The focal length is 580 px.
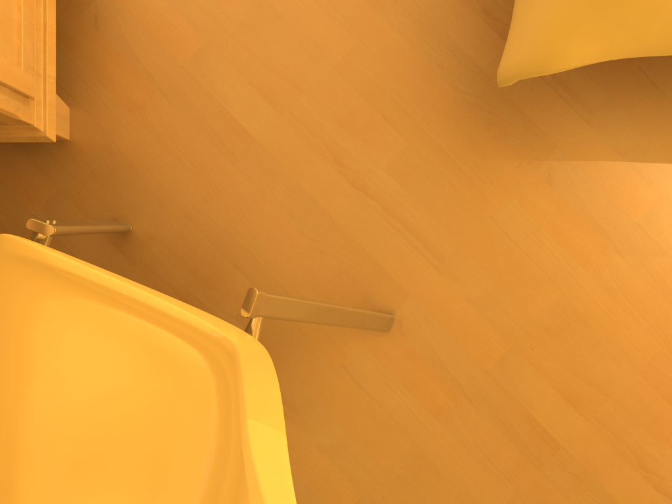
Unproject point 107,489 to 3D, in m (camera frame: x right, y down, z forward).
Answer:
(-0.26, 0.27, 0.67)

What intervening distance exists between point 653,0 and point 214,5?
2.42 feet

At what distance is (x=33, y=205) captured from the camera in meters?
1.08

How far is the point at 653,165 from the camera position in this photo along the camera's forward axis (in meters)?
1.08

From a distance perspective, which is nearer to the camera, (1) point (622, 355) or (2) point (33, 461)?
(2) point (33, 461)

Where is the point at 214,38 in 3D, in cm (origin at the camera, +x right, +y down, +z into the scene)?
(-22, -40, 108)

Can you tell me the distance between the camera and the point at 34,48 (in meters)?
0.94

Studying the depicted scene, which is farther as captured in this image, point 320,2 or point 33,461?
point 320,2

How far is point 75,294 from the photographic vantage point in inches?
25.5

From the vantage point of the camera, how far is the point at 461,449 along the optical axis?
1.08 meters

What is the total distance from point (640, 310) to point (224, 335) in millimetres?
823

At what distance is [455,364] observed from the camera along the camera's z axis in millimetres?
1078

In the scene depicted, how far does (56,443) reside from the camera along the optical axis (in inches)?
25.9

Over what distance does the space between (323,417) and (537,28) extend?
737mm

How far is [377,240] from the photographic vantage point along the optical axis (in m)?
1.08

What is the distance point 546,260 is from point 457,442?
376 millimetres

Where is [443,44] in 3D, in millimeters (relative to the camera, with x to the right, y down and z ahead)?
(200, -384, 1078)

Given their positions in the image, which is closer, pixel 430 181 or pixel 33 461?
pixel 33 461

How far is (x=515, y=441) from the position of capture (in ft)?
3.54

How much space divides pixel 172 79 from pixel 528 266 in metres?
0.74

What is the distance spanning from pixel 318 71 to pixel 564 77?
456 millimetres
